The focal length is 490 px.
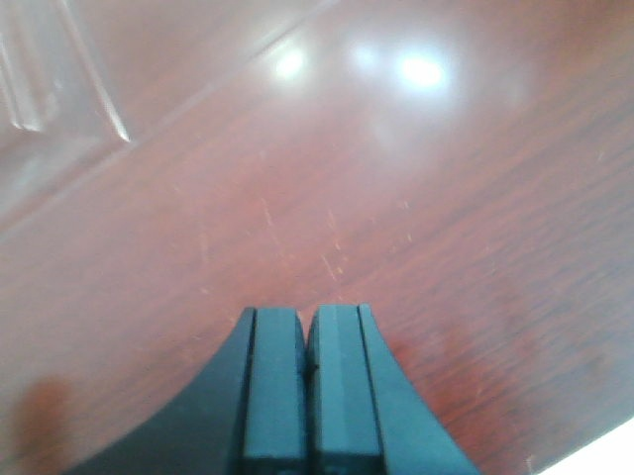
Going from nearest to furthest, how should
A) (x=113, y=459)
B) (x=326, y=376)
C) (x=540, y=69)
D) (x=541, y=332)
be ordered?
(x=113, y=459), (x=326, y=376), (x=541, y=332), (x=540, y=69)

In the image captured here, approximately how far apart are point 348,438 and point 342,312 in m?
0.04

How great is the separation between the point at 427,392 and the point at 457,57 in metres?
0.16

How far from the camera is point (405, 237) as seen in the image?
0.703ft

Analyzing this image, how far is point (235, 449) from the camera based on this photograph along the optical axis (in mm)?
63

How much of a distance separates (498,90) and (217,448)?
0.21m

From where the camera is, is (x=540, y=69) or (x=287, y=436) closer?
(x=287, y=436)

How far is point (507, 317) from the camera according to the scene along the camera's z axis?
19.3 cm

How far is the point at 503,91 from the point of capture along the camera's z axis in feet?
0.76

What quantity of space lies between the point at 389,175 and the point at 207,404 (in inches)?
6.76

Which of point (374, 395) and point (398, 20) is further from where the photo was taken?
point (398, 20)

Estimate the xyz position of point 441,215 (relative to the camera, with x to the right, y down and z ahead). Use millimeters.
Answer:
(59, 0, 215)

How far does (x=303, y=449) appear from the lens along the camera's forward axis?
0.07m

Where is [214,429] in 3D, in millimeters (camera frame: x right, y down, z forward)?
(-12, 29, 66)

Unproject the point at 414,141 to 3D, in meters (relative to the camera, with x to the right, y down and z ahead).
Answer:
(0.052, -0.036, 0.234)

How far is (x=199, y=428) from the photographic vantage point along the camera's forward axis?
6.6 cm

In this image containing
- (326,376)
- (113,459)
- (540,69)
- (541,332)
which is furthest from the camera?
(540,69)

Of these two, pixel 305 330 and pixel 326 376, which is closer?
pixel 326 376

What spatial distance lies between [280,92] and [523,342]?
16.3cm

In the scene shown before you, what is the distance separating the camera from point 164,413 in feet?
0.23

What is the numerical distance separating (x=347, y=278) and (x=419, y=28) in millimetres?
135

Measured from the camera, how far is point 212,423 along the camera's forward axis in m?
0.07

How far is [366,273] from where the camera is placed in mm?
213
